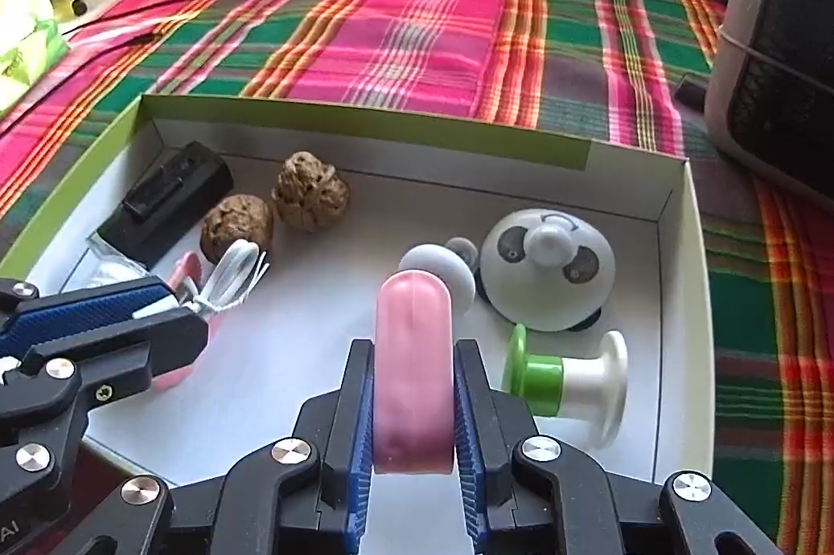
(1) How wide is the pink oblong case, for grasping purposes in cm? Digits only.
Solution: 1.7
(2) Roughly how far is the panda toy @ column 548, row 266 from the green-and-white spool @ column 564, row 386 in the actual scene in cm? Digits only.
Solution: 4.3
